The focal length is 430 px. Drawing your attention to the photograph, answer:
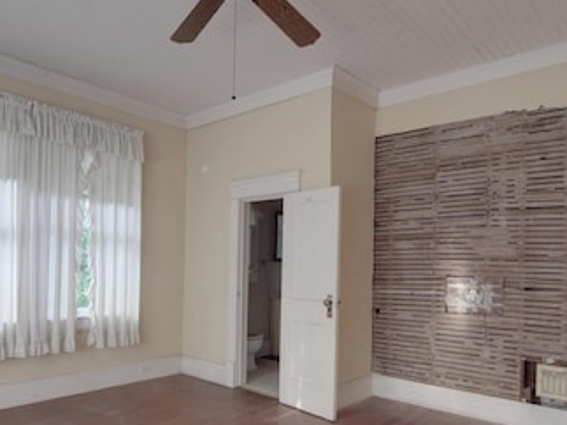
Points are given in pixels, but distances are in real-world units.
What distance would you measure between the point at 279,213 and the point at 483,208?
312 cm

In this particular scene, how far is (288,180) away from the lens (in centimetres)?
426

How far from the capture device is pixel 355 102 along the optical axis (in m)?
4.41

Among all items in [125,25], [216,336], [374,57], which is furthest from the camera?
[216,336]

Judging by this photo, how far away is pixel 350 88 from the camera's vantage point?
4306 millimetres

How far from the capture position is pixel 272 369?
528 cm

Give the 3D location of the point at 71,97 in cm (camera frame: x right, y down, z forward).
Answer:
(-214, -112, 431)

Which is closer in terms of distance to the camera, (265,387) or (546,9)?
(546,9)

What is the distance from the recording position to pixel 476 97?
4163mm

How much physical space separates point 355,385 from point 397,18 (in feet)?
10.2

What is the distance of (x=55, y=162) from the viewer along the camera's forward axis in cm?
401

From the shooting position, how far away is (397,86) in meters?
4.57

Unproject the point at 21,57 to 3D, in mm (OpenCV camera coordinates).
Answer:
(-2340, -1353, 3843)

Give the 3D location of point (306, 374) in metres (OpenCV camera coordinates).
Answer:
(0.19, 1.48, 3.80)

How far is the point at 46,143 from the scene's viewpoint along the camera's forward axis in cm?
396

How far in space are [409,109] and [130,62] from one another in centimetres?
266

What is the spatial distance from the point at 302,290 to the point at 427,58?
2269mm

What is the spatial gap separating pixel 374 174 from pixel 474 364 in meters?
2.02

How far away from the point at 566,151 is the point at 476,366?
1.87m

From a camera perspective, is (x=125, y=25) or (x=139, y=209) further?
(x=139, y=209)

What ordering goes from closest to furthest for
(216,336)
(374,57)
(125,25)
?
1. (125,25)
2. (374,57)
3. (216,336)

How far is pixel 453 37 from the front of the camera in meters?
3.70

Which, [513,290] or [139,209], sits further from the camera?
[139,209]
